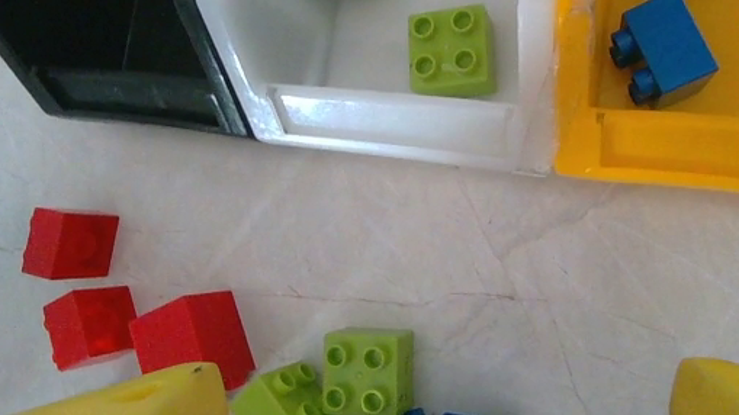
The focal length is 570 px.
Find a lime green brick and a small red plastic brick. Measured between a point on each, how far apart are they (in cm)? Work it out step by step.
Lime green brick: at (368, 362), depth ≈ 22.1 cm
Small red plastic brick: at (71, 243), depth ≈ 26.7 cm
Gap across the image ≈ 15.1 cm
Depth gap = 26.7 − 22.1 = 4.6 cm
Distance = √(gap across the image² + depth gap²) = √(15.1² + 4.6²) = 15.8 cm
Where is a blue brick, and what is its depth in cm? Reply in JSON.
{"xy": [658, 39], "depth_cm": 18.9}
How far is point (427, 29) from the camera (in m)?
0.229
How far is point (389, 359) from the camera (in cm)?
21.9
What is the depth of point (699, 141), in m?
0.175
